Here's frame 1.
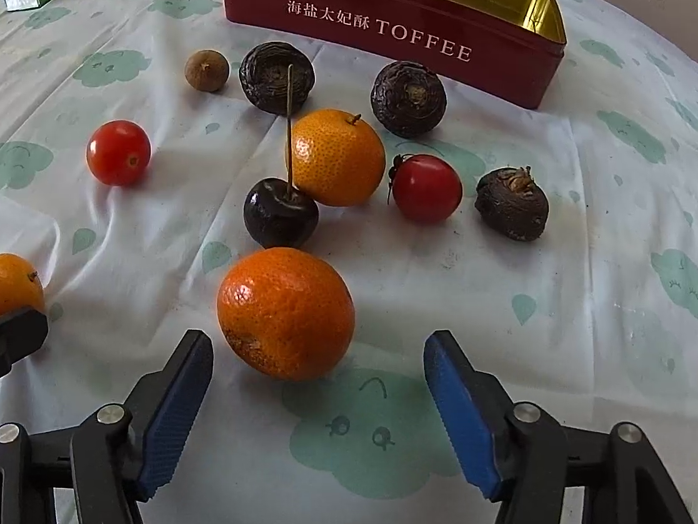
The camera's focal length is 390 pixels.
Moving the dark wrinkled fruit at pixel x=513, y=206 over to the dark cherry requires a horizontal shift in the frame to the left.
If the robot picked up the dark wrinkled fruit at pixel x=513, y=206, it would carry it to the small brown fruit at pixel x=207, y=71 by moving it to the left in the frame.
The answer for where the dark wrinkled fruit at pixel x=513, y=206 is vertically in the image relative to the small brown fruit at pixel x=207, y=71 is down.
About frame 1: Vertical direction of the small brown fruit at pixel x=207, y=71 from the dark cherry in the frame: up
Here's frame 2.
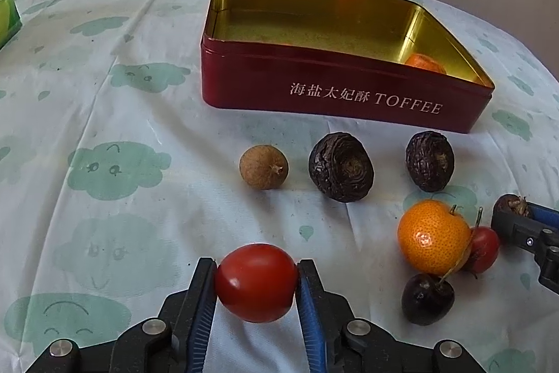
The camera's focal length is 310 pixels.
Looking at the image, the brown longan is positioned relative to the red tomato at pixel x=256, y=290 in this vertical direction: up.
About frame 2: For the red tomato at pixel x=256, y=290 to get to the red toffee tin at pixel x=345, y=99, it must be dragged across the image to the right.
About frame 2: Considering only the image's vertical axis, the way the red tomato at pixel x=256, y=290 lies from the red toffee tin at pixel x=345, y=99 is down.
